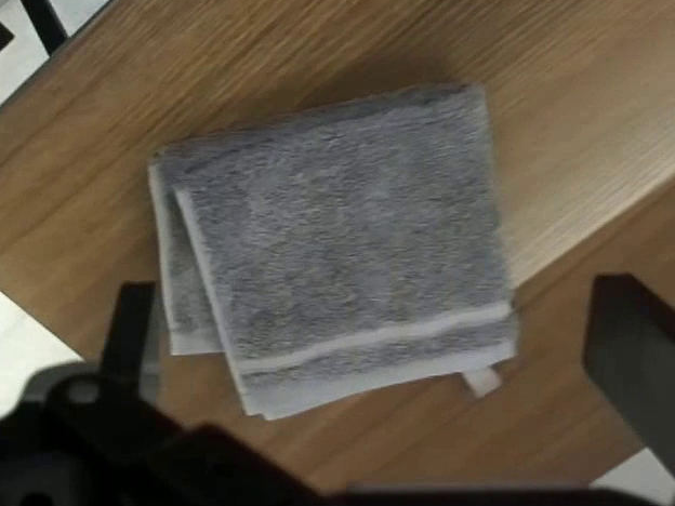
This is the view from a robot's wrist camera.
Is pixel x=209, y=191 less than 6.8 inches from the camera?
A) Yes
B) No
B) No
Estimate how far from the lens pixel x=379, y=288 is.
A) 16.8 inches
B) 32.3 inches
A) 16.8 inches
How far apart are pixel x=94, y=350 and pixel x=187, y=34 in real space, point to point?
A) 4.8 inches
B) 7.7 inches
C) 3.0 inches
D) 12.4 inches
B) 7.7 inches
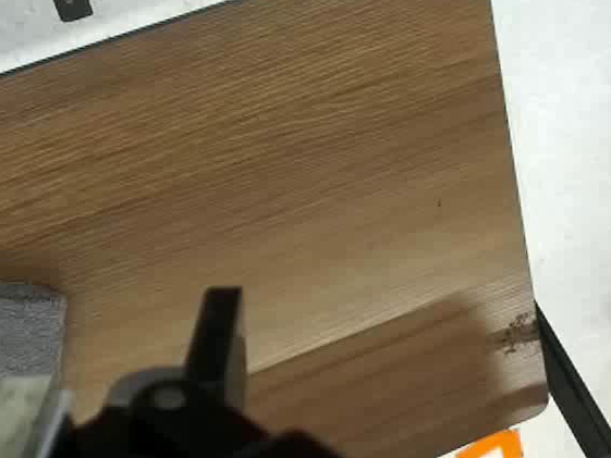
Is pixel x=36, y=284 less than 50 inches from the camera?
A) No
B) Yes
B) Yes
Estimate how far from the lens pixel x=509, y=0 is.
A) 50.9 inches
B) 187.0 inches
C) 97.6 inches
A) 50.9 inches
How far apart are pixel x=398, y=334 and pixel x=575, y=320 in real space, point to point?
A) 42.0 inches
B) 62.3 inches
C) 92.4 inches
A) 42.0 inches
